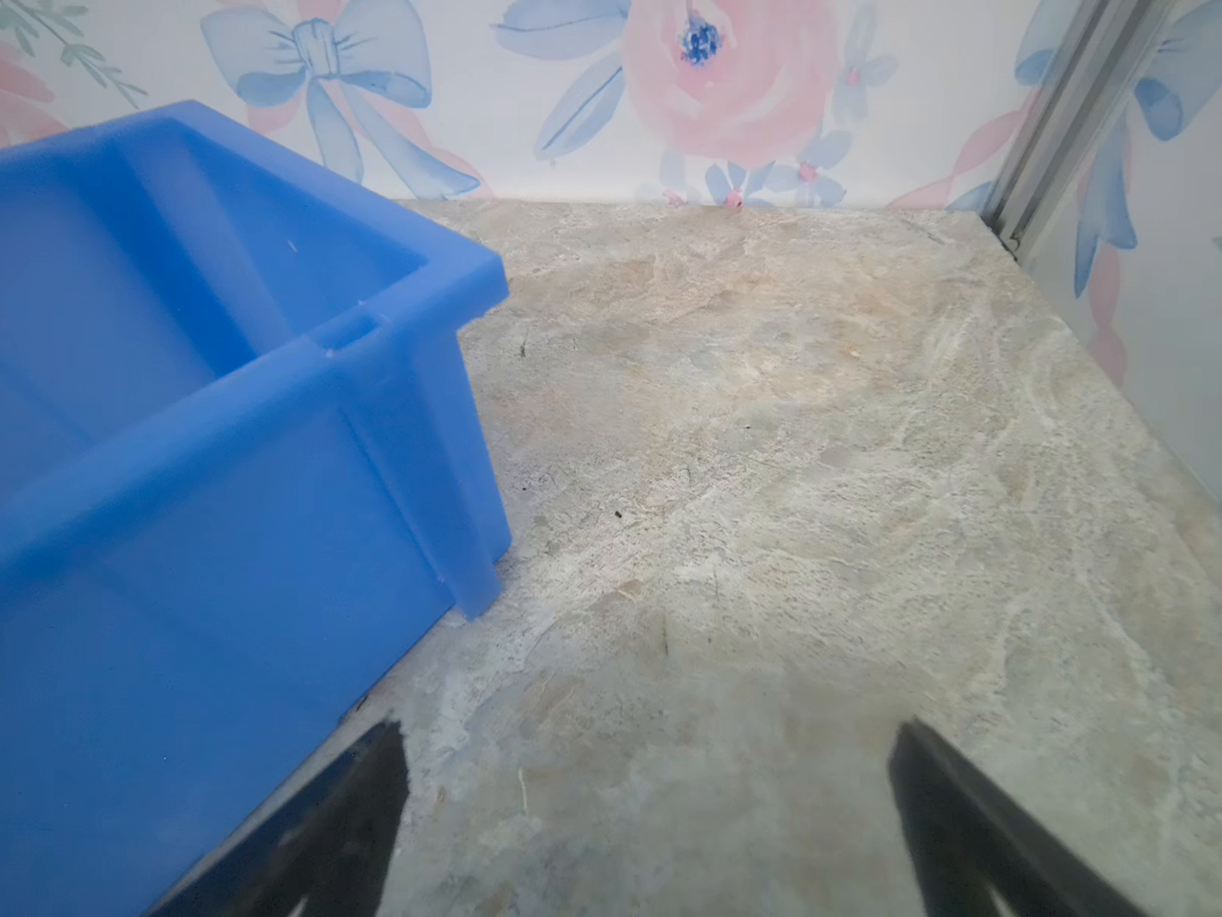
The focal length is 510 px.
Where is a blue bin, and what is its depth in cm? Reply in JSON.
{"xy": [315, 460], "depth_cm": 10.5}
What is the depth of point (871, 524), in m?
0.211
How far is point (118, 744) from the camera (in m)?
0.101
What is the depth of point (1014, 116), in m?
0.375
